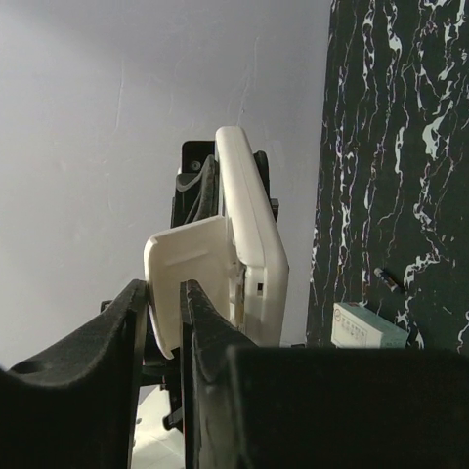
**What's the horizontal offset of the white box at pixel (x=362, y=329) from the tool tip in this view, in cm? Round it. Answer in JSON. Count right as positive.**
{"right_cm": 22}

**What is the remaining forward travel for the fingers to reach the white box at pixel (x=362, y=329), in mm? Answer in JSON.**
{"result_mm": 155}

